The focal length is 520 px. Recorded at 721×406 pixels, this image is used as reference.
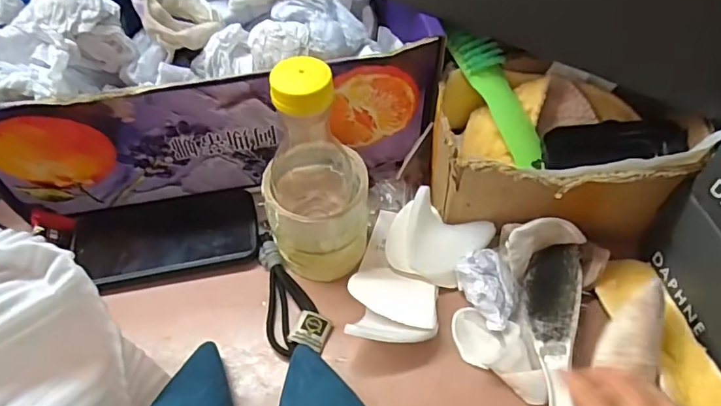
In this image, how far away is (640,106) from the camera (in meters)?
0.464

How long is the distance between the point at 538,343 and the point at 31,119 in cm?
42.6

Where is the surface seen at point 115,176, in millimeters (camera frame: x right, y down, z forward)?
(-221, -24, 464)

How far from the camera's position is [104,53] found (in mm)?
428

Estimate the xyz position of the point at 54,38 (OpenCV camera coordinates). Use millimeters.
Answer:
(-236, -127, 397)

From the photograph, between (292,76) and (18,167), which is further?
(18,167)

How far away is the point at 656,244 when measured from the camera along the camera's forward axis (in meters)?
0.439

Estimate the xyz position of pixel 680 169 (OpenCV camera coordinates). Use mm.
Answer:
(233, -24, 381)

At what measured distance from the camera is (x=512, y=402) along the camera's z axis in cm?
38.1

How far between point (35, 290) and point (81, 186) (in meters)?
0.181

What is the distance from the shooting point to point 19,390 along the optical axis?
317mm

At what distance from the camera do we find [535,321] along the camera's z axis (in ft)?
1.245

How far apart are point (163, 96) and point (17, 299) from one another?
0.176 meters

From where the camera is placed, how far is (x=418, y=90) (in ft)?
1.523

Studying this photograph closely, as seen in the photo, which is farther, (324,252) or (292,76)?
(324,252)

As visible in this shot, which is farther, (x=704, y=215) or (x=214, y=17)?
(x=214, y=17)

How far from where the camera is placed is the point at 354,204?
1.343 feet

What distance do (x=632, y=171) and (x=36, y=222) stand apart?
51.2 centimetres

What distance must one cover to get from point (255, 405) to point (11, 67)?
31.6cm

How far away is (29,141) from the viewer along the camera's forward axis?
16.29 inches

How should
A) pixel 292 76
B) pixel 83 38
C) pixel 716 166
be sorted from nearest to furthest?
pixel 292 76, pixel 716 166, pixel 83 38

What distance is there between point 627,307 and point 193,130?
368 millimetres

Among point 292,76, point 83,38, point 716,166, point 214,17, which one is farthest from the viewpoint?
point 214,17
